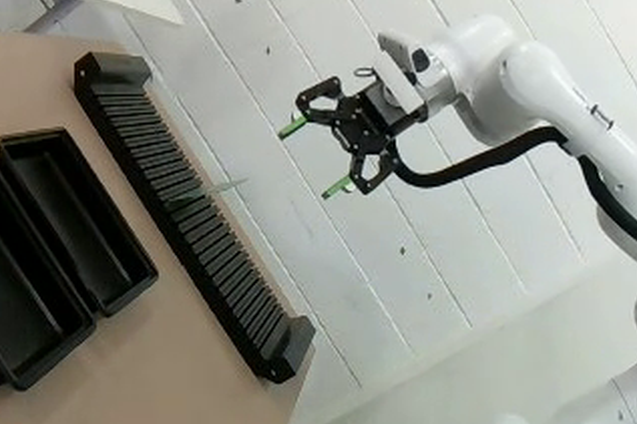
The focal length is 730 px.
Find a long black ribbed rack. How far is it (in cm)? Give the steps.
Location: (272, 338)
Opposite edges: (93, 53), (297, 373)
Size in pixels = √((297 − 93)² + (373 − 53)²) = 379 px
Physical size ≈ 47.6 cm
Depth = focal length × physical size ÷ size in pixels = 730 × 47.6 ÷ 379 = 91.7 cm
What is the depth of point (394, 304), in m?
2.050
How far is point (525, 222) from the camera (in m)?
1.919
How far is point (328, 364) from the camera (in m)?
2.123
